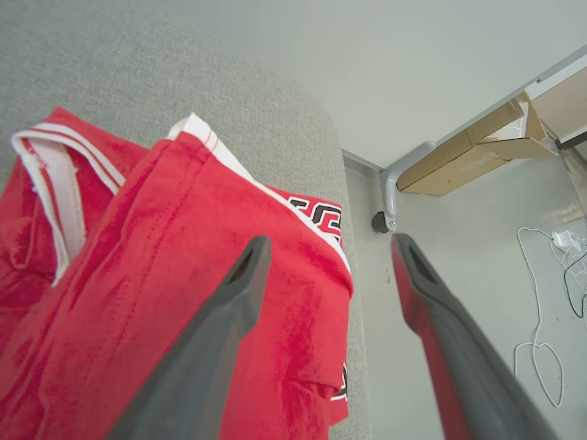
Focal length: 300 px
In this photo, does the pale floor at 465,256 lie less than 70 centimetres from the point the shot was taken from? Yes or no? no
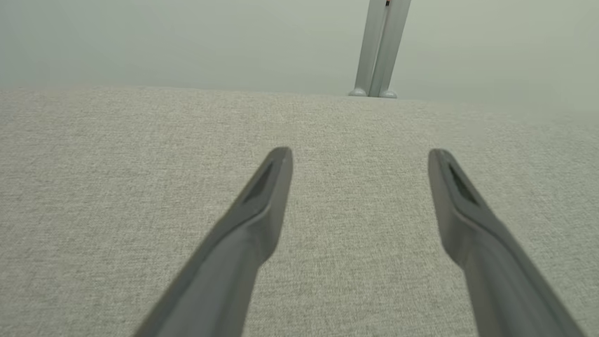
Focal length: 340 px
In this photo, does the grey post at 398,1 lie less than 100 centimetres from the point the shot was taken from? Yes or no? yes
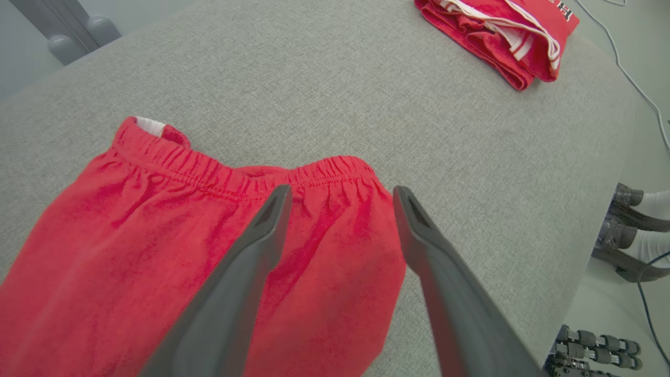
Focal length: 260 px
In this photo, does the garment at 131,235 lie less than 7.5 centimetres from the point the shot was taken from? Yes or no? no
